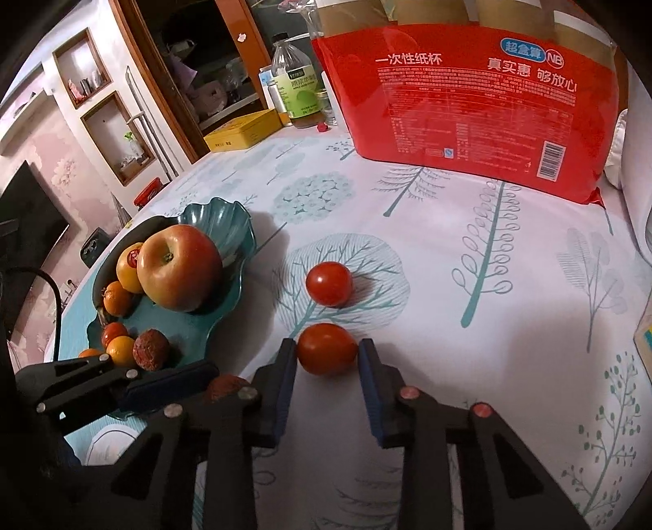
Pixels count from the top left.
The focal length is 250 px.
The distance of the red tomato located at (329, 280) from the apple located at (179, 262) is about 4.0 inches.
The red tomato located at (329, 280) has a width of 1.1 inches.
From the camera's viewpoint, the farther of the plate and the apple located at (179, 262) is the plate.
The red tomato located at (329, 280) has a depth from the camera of 5.4 inches.
